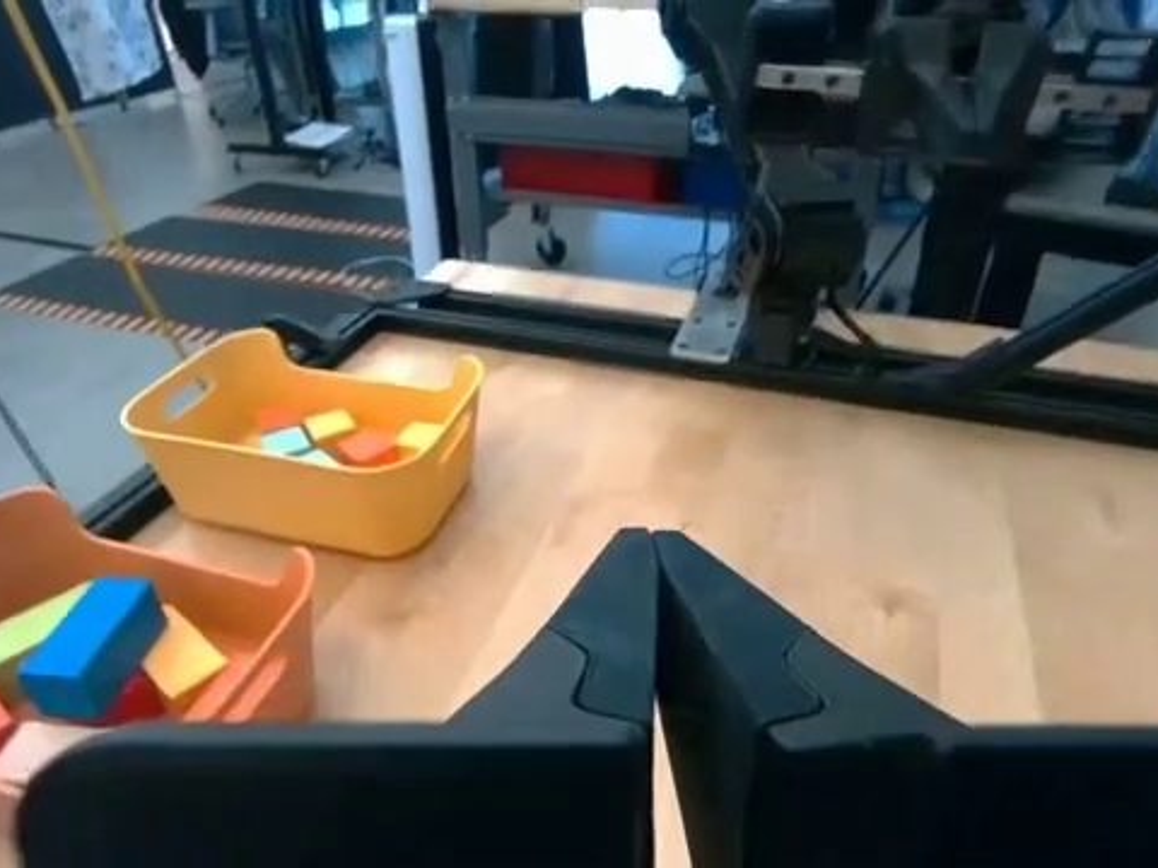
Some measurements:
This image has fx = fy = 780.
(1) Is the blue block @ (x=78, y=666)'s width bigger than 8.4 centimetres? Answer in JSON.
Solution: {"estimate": false}
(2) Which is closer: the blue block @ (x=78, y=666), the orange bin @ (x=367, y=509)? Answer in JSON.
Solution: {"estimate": "blue block"}
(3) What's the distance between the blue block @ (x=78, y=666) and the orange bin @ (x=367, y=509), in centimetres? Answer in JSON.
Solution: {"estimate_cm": 15.8}
